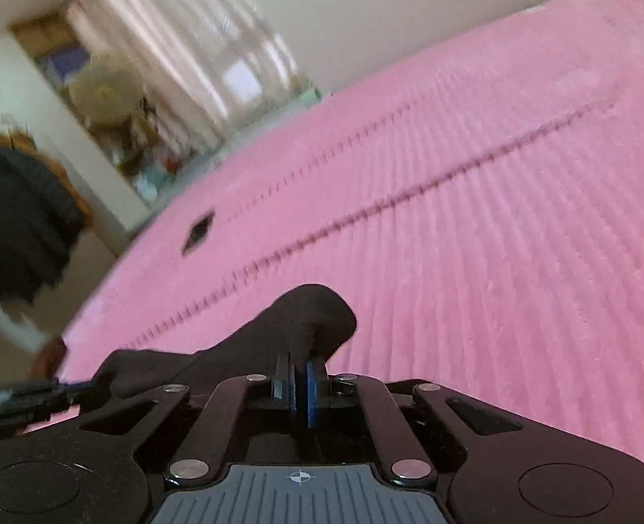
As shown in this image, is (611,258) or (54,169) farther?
(54,169)

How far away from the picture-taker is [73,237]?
51.02 inches

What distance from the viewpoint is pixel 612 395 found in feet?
0.515

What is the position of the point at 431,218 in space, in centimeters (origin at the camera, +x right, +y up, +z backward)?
(11.6, 4.6, -38.9)

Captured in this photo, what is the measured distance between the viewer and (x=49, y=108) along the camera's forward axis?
1599 mm

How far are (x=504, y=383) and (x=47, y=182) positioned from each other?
1.578 metres

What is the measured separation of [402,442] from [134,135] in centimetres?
233.2

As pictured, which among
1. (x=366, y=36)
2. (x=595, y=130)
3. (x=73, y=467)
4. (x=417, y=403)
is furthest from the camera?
(x=366, y=36)

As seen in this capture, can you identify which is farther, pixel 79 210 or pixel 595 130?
pixel 79 210

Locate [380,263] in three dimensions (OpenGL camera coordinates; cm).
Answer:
(6.0, -0.2, -38.2)

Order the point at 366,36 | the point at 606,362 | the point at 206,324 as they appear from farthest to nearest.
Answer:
the point at 366,36 > the point at 206,324 > the point at 606,362

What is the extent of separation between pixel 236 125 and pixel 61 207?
1.014 metres

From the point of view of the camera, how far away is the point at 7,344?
1.417 m

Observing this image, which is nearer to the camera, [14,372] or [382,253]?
[382,253]

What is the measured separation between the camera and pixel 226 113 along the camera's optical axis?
73.06 inches

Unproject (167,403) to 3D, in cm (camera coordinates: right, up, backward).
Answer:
(-3.5, -3.2, -7.6)

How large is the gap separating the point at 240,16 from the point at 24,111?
129.8cm

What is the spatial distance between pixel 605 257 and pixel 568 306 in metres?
0.053

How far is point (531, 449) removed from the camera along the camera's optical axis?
5.8 centimetres

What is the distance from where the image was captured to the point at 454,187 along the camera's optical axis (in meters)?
0.405

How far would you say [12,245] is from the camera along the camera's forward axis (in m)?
1.124

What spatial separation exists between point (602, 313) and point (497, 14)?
1149mm

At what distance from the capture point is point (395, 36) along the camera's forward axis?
1.032 meters
